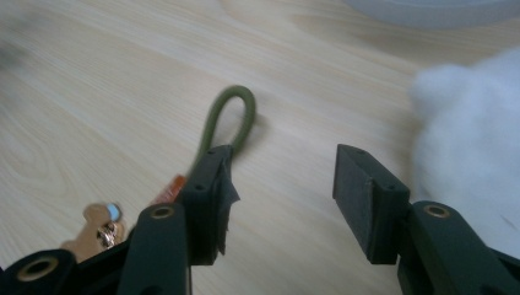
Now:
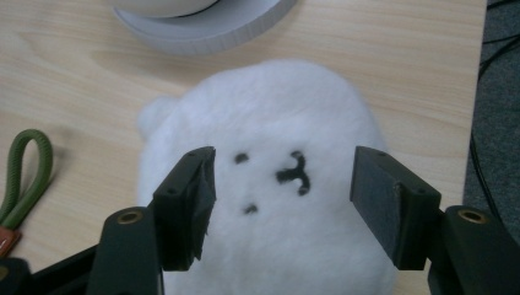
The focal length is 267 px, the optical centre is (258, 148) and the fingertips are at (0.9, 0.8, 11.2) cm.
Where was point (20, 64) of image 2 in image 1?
[209, 22]
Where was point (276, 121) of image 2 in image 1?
out of view
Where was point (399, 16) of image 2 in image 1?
out of view
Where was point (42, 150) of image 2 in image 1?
[248, 109]
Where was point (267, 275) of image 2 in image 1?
out of view
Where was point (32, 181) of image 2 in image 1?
[228, 141]
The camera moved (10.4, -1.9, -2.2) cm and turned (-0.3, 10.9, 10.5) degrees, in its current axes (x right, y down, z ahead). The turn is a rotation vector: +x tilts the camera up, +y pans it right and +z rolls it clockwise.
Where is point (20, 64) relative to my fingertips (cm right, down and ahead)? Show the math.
Match in image 1: (209, 22)
Lens distortion: small
With the camera's turn undone = (209, 22) rotated by (0.3, -10.9, -10.5) degrees = (130, 29)
Disparity in x = 130 - 20 = 110 px
Pixels from centre = 130 - 258 = -128 px
Depth = (focal length · move right - pixels from centre · move ahead) / disparity = (267 · 10.4 - (-128) · (-2.2)) / 110 = (2776.8 - 281.6) / 110 = 2495.2 / 110 = 22.7 cm
Right of the camera ≈ -20.5 cm
Down from the camera ≈ -7.2 cm
Offset = (right, down, depth) - fingertips = (-20.5, -7.2, 22.7) - (0.9, 0.8, 11.2) = (-21.4, -8.0, 11.5) cm
Is that point where the fingertips would close? no
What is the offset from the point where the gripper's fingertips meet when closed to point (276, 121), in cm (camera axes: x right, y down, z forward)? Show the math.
Match in image 1: out of view, so can't triangulate
Depth ≈ 16.9 cm
Right of the camera = (x - centre x) · depth / focal length = (276 - 258) · 16.9 / 267 = 1.1 cm
Down from the camera = (y - centre y) · depth / focal length = (121 - 148) · 16.9 / 267 = -1.7 cm
Offset = (right, down, depth) - fingertips = (1.1, -1.7, 16.9) - (0.9, 0.8, 11.2) = (0.2, -2.5, 5.7) cm
Is that point where the fingertips would close? no
